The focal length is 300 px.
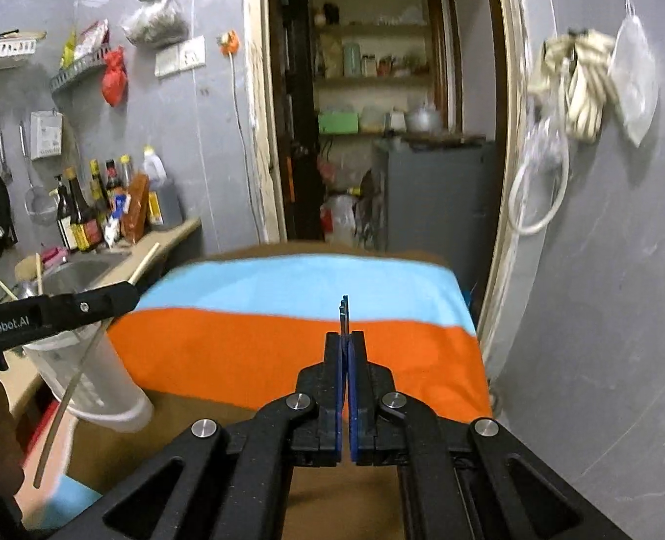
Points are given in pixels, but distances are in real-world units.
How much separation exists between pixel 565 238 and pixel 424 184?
0.596m

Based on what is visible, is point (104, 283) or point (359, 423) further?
point (104, 283)

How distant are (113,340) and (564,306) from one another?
1021 millimetres

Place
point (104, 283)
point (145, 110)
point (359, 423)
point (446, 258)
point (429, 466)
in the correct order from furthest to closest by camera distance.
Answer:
1. point (446, 258)
2. point (145, 110)
3. point (104, 283)
4. point (359, 423)
5. point (429, 466)

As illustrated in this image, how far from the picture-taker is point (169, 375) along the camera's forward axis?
32.1cm

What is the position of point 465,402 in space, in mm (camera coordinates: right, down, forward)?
(142, 143, 280)

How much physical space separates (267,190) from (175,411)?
0.662m

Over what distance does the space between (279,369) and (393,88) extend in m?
2.035

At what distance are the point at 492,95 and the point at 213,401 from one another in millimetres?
1479

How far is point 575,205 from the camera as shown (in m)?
0.578

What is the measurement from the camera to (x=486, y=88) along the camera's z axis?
1109 mm

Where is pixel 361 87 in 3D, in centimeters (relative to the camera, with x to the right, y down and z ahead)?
(19.1, -124.9, 178.7)

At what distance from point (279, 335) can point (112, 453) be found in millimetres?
263

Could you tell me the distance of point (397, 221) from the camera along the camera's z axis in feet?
3.898

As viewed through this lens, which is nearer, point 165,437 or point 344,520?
point 344,520

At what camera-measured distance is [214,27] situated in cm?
57.5

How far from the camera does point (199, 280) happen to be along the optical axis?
19.69 inches

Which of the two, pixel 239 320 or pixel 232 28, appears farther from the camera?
pixel 232 28

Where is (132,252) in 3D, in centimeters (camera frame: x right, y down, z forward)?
(-53.2, -4.3, 67.4)

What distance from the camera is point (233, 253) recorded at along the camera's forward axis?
0.603 m

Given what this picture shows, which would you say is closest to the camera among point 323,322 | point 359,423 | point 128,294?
point 359,423

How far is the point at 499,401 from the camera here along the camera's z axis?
984 millimetres

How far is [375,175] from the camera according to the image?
1.428 metres
